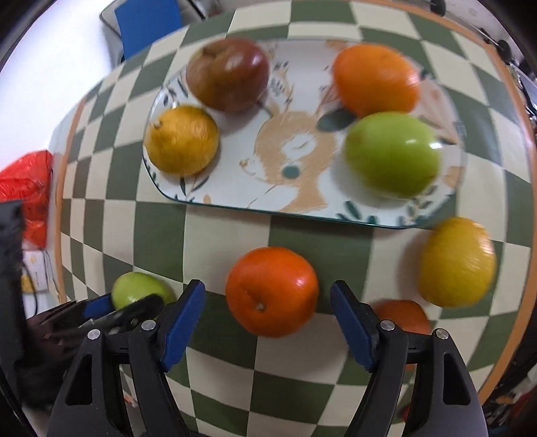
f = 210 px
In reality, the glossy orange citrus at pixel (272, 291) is 5.8 cm wide.
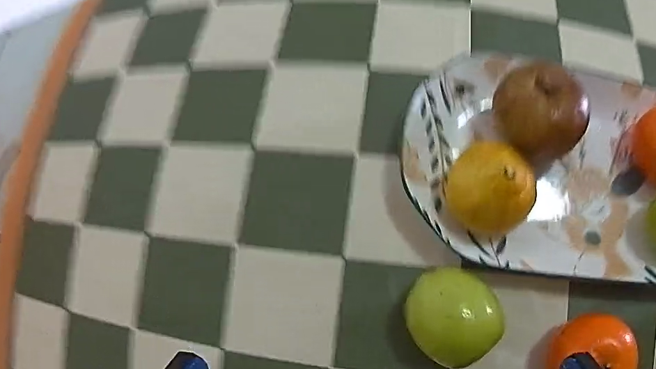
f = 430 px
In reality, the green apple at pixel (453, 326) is 6.0 cm wide.
